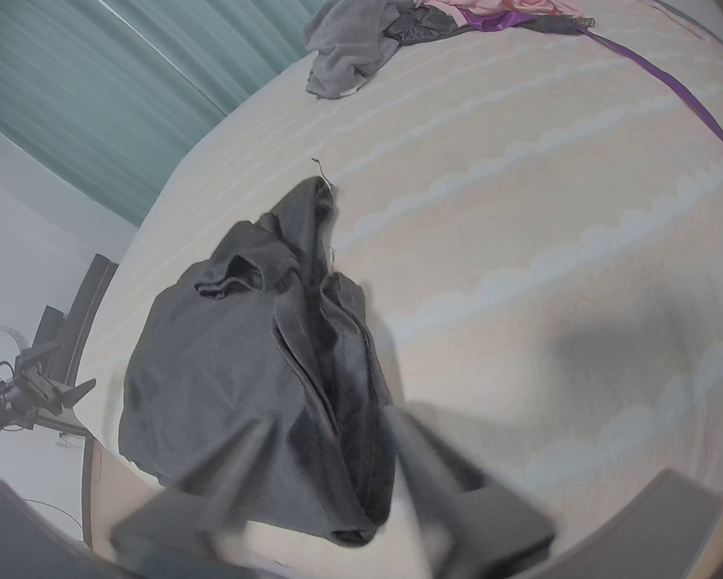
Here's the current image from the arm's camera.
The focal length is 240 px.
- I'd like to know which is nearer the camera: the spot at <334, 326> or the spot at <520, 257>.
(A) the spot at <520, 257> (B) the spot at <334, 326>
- (A) the spot at <520, 257>
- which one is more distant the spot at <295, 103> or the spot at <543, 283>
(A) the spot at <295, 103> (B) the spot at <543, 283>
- (A) the spot at <295, 103>
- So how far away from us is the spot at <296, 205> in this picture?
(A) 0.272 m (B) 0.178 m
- (B) 0.178 m
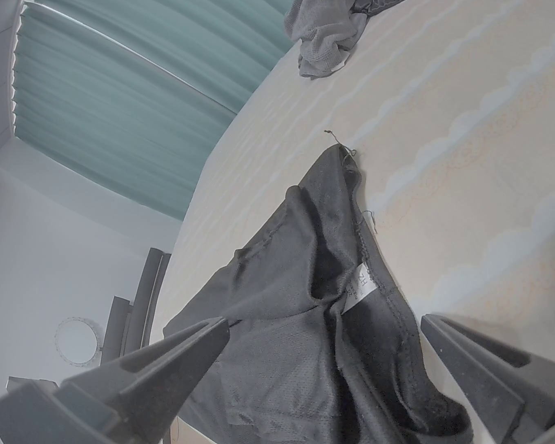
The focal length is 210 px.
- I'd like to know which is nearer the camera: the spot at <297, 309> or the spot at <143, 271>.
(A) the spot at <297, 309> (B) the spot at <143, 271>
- (A) the spot at <297, 309>
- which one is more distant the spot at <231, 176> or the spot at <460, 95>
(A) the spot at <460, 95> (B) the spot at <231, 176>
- (B) the spot at <231, 176>
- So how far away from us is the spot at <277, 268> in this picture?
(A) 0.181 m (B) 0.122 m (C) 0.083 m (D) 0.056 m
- (A) 0.181 m
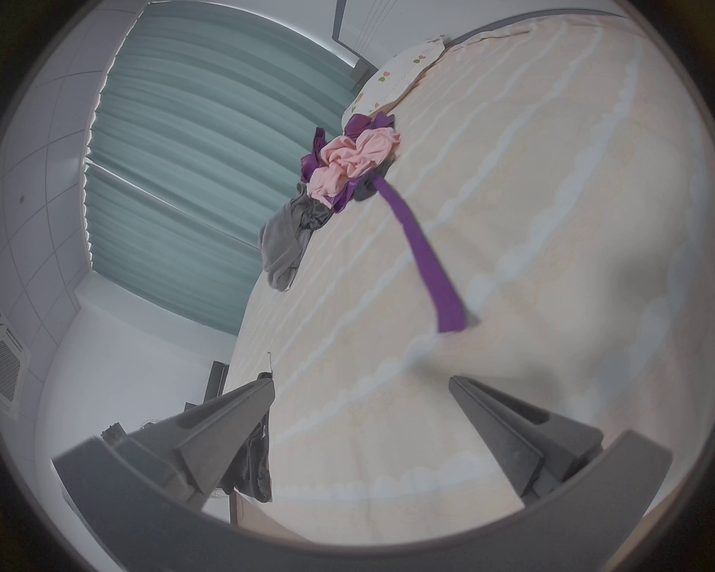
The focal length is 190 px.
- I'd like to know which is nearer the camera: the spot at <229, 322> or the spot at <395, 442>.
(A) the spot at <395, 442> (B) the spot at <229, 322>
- (A) the spot at <395, 442>
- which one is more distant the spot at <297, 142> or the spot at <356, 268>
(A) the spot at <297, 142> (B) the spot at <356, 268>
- (A) the spot at <297, 142>
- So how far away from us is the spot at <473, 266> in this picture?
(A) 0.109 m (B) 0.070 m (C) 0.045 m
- (A) 0.109 m
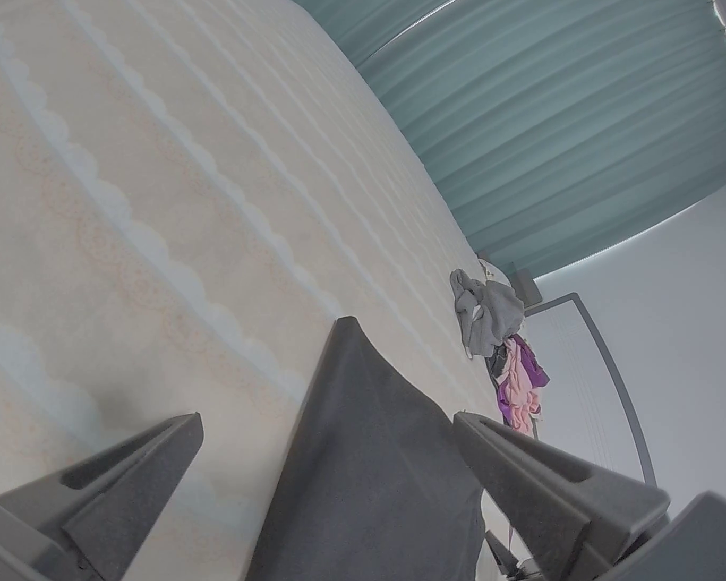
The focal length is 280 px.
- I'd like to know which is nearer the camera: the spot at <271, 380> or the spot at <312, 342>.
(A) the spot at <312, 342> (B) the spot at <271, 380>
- (B) the spot at <271, 380>
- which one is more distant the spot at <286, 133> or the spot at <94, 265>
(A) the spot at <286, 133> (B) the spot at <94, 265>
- (A) the spot at <286, 133>
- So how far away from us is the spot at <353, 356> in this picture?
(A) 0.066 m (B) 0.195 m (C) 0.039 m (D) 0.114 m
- (B) 0.195 m
